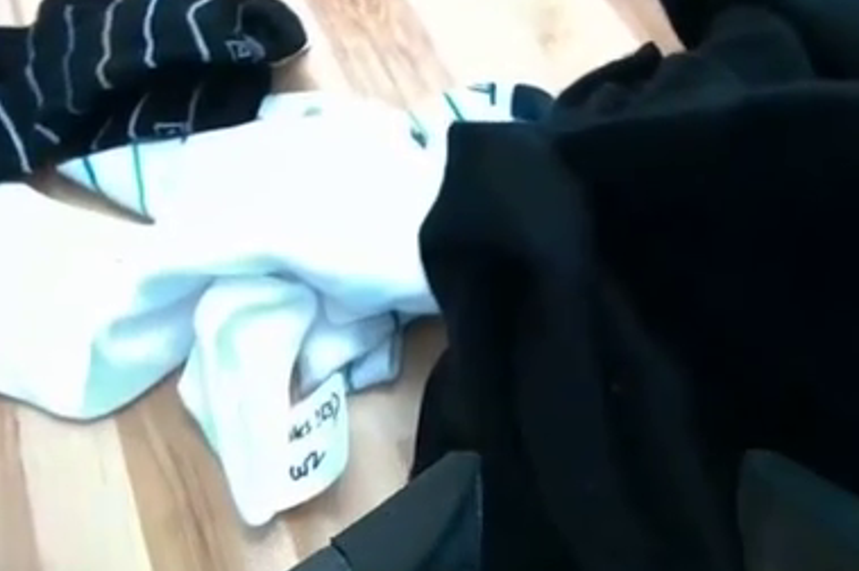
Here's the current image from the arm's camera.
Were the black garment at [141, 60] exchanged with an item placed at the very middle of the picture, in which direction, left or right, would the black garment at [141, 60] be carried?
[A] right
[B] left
A

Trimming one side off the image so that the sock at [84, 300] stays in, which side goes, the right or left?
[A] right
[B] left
A

